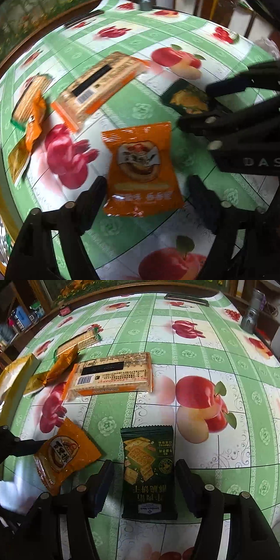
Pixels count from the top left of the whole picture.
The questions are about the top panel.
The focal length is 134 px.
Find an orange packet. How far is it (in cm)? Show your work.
Pixel: (142, 169)
Edges: (108, 175), (172, 166)
Apparent size = √((172 − 108)² + (175 − 166)²) = 65 px
Real size ≈ 5.1 cm
Distance from the camera = focal length × real size ÷ apparent size = 134 × 5.1 ÷ 65 = 10.5 cm
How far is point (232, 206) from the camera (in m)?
0.07
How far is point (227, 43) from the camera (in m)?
0.20
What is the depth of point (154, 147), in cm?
11.3
